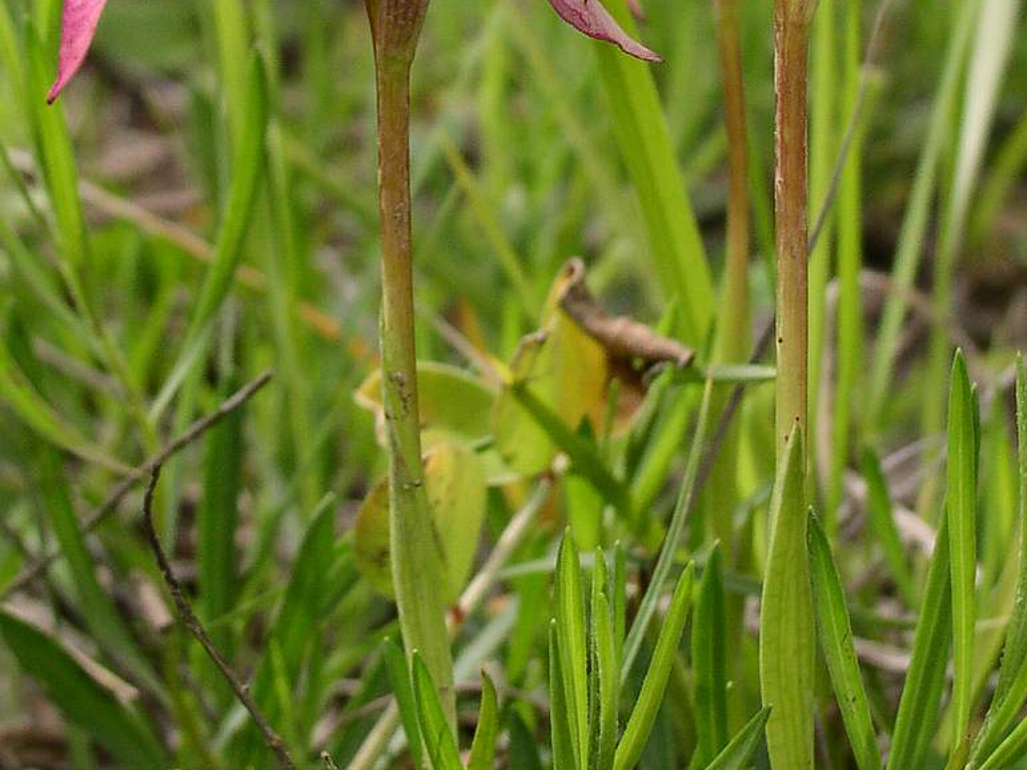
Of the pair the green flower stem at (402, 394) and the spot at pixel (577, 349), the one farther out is the spot at pixel (577, 349).
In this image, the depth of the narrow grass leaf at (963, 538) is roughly 10.9 inches.
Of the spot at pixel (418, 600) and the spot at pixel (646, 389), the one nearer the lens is the spot at pixel (418, 600).
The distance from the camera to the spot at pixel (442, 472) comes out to 13.4 inches.
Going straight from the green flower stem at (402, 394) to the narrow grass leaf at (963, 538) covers 2.6 inches.
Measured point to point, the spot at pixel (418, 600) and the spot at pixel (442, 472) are 2.0 inches apart.
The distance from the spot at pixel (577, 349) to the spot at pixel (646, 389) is 0.5 inches.
